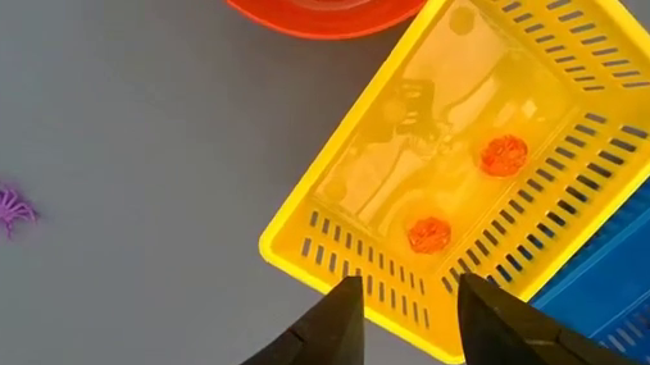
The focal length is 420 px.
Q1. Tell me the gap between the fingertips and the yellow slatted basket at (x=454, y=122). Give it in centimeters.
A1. 12.6 cm

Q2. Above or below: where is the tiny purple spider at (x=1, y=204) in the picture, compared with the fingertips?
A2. Above

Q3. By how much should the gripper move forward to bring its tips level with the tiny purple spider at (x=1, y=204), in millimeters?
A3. 99 mm

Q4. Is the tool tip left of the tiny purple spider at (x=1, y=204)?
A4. Nope

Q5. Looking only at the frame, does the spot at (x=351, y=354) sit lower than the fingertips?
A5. Yep

